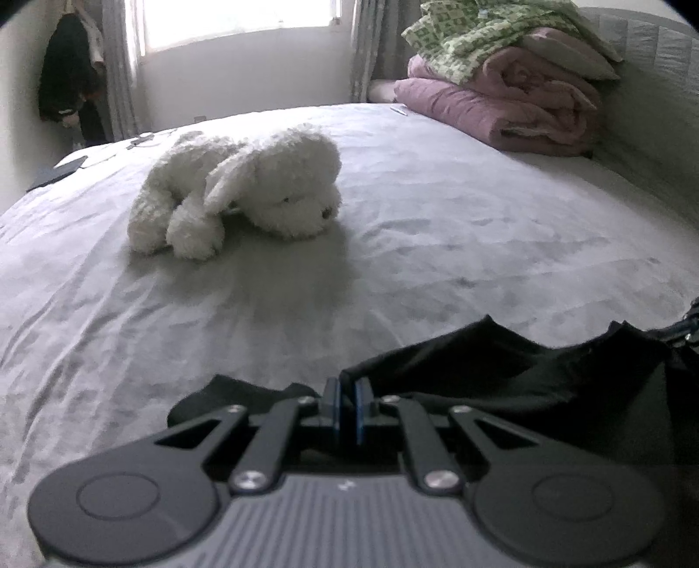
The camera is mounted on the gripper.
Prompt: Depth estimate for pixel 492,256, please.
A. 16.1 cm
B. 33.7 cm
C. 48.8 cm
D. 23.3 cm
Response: B.

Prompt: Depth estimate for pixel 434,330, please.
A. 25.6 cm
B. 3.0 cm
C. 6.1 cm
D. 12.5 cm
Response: A.

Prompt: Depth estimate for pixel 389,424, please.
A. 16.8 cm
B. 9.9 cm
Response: B.

